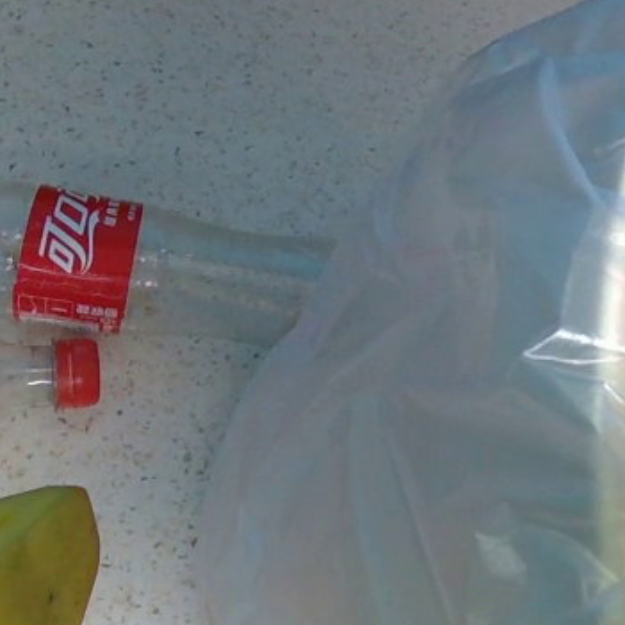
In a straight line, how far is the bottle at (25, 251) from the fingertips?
Approx. 24.1 cm
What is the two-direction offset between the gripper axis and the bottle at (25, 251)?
14.2 cm left, 4.9 cm down
